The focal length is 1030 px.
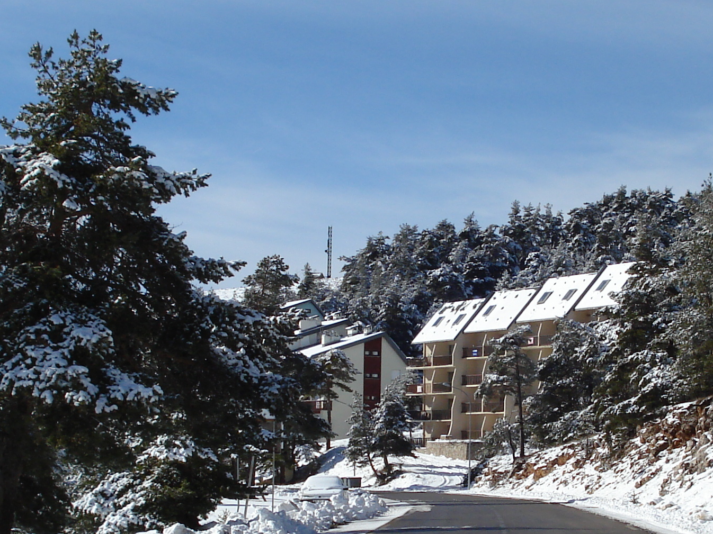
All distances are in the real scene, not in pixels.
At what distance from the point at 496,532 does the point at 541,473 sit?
38.2 meters

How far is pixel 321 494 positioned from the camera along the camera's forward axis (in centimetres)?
4177

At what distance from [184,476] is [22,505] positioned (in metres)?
4.72

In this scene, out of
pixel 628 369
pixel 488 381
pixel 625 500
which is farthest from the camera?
pixel 488 381

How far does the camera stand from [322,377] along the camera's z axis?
73.9ft

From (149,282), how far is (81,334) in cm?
326

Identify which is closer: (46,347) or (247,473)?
(46,347)

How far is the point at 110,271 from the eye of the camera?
19.9 m

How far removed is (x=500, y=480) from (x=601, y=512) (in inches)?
1336

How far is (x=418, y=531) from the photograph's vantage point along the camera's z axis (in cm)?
2748

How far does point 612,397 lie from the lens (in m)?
55.6

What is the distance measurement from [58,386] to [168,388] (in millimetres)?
3614

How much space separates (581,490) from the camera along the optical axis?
51.9 metres

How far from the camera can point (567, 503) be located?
46.5m

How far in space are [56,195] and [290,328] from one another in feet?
23.6

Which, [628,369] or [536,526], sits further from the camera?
[628,369]

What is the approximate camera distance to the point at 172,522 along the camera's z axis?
26.5m

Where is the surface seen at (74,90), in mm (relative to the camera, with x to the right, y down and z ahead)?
(-5235, -3256, 20258)

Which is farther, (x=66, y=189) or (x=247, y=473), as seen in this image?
(x=247, y=473)

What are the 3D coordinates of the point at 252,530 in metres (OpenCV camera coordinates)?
(-2.40, 6.16, 23.80)

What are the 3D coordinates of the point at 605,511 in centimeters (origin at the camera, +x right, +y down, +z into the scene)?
(913, 899, 3658)

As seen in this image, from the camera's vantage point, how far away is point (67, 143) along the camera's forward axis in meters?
19.4

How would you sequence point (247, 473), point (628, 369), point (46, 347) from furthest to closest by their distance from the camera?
point (628, 369)
point (247, 473)
point (46, 347)
